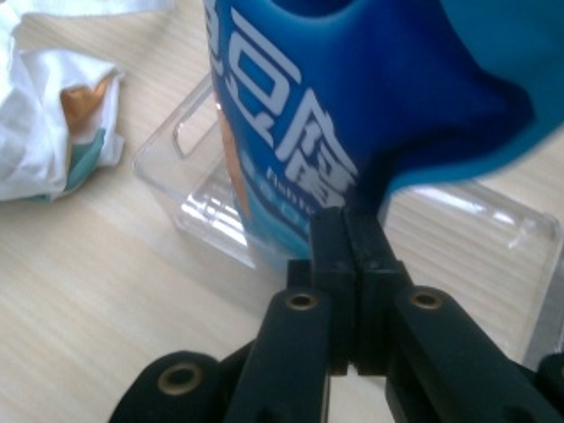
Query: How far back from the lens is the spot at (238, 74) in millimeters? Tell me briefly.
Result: The spot at (238, 74) is at a depth of 111 millimetres.
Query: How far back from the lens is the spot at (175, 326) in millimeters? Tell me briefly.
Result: The spot at (175, 326) is at a depth of 251 millimetres.
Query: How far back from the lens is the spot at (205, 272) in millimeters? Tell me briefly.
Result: The spot at (205, 272) is at a depth of 266 millimetres.
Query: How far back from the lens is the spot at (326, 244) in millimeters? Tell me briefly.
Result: The spot at (326, 244) is at a depth of 92 millimetres.
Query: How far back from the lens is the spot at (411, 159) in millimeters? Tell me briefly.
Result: The spot at (411, 159) is at a depth of 115 millimetres.
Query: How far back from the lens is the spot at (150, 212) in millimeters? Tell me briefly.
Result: The spot at (150, 212) is at a depth of 285 millimetres.
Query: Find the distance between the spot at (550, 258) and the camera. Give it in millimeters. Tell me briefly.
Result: Seen from the camera, the spot at (550, 258) lies at a depth of 264 millimetres.
